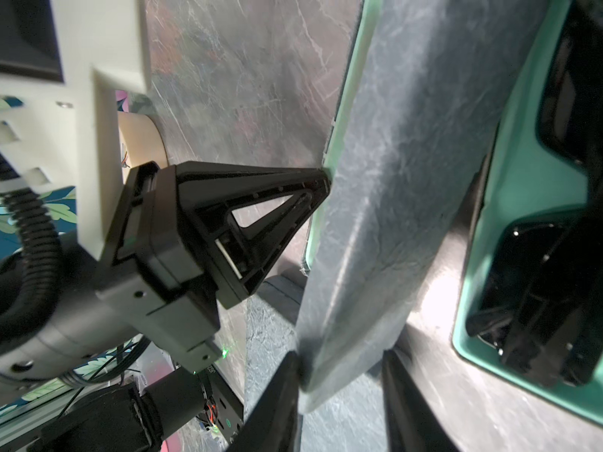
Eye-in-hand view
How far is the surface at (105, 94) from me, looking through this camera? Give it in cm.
9.3 centimeters
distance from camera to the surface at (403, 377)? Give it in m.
0.072 meters
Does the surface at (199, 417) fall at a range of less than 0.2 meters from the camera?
no
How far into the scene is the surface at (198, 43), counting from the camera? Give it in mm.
245 millimeters
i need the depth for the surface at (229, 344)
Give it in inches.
12.8 inches
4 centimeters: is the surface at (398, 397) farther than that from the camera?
yes
